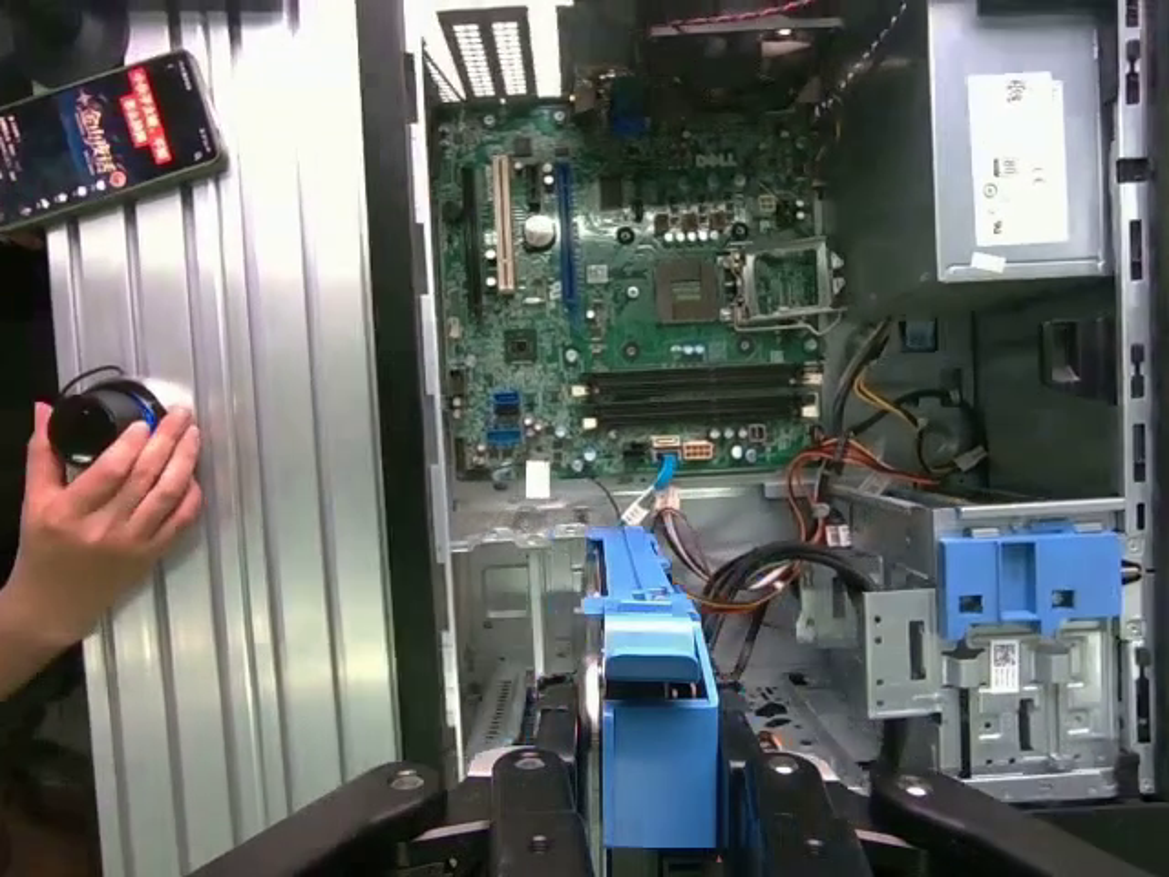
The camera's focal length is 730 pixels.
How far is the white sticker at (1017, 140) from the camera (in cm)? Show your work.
Actual span ≈ 7.8 cm
Edges: (1014, 73), (1023, 243)
Span in pixels = √((1023 - 1014)² + (243 - 73)²) = 170 px
Distance from the camera = focal length × actual span / span in pixels = 730 × 7.8 / 170 = 33.5 cm
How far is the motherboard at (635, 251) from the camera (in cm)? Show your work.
Actual span ≈ 23.0 cm
Edges: (630, 125), (645, 474)
Span in pixels = √((645 - 630)² + (474 - 125)²) = 349 px
Distance from the camera = focal length × actual span / span in pixels = 730 × 23.0 / 349 = 48.1 cm
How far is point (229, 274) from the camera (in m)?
0.49
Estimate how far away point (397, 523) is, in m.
0.33
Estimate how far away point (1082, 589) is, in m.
0.33
